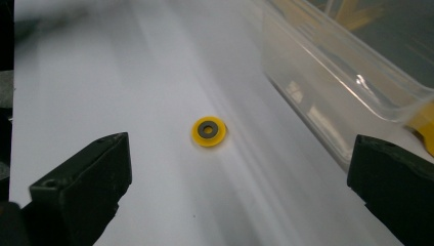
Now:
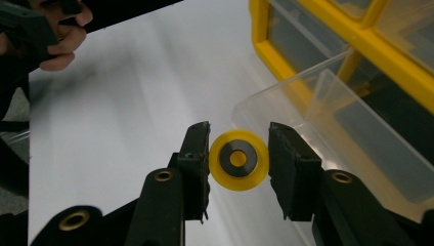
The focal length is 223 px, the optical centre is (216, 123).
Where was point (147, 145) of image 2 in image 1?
[146, 74]
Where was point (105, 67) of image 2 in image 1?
[100, 8]
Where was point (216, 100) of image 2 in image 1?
[220, 35]
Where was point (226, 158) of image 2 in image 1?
moved
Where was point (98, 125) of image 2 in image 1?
[92, 59]
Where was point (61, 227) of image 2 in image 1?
on the gripper
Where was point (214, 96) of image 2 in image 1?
[217, 31]
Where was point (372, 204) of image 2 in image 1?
on the gripper
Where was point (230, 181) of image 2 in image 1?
moved
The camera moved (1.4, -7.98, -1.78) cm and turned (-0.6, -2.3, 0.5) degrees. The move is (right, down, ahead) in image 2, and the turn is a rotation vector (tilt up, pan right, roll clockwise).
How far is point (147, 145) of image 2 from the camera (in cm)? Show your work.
In image 1: (146, 74)
Lens distortion: small
Corrected for the turn = (146, 74) rotated by (0.6, 2.3, -0.5) degrees = (155, 73)
Shift in y = 73 − 145 = -72 px
Pixels from centre = 73 − 123 = -50 px
Depth = (focal length × move down − pixels from centre × move ahead) ÷ shift = (223 × (-7.98) − (-50) × (-1.78)) ÷ (-72) = (-1779.54 − 89) ÷ (-72) = -1868.54 ÷ (-72) = 26.0 cm
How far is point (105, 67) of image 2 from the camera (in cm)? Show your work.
In image 1: (100, 8)
Lens distortion: small
Corrected for the turn = (100, 8) rotated by (0.6, 2.3, -0.5) degrees = (110, 8)
Shift in y = 8 − 67 = -59 px
Pixels from centre = 8 − 123 = -115 px
Depth = (focal length × move down − pixels from centre × move ahead) ÷ shift = (223 × (-7.98) − (-115) × (-1.78)) ÷ (-59) = (-1779.54 − 204.7) ÷ (-59) = -1984.24 ÷ (-59) = 33.6 cm
